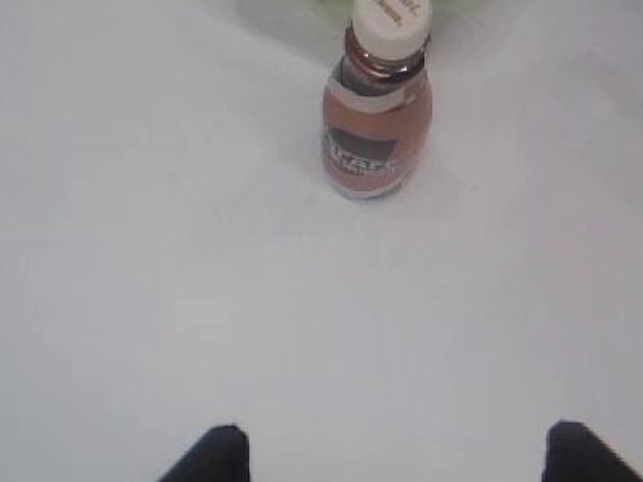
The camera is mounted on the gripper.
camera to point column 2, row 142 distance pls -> Around 48.3 centimetres
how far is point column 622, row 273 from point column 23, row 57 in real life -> Around 38.2 centimetres
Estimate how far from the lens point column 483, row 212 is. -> Around 47.1 centimetres
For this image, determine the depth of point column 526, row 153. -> Around 48.1 centimetres
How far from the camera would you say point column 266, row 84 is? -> Around 49.3 centimetres
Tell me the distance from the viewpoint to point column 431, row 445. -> Around 43.4 centimetres
